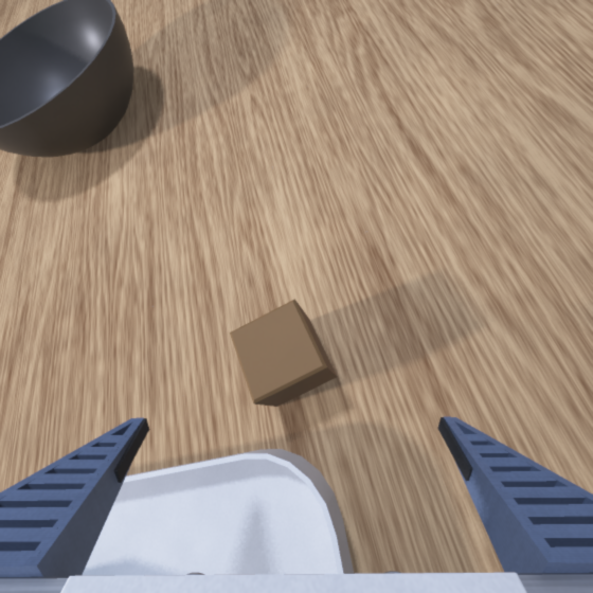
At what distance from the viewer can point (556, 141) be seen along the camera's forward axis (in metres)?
0.190

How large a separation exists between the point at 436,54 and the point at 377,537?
328 mm

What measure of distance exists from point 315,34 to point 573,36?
0.205 m

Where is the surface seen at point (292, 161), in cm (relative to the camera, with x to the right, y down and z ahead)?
(-0.3, -10.6, 24.0)

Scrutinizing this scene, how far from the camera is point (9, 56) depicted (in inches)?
12.64

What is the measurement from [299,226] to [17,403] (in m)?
0.242

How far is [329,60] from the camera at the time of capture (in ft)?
0.894

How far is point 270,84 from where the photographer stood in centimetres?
28.2

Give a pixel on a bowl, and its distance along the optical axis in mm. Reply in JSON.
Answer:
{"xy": [51, 66], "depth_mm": 340}

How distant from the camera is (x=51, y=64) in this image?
339 millimetres

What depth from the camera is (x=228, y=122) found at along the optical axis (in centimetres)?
27.7

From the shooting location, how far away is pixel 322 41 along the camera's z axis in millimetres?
285

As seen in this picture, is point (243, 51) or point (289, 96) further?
point (243, 51)

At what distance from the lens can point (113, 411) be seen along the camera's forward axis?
200mm

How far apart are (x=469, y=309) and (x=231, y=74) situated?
1.014ft

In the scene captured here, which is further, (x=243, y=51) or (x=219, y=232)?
(x=243, y=51)

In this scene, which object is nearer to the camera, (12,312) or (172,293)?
(172,293)

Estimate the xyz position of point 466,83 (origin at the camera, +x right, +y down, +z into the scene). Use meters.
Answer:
(0.125, -0.157, 0.224)

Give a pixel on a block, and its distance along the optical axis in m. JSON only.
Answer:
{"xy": [281, 356], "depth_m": 0.145}
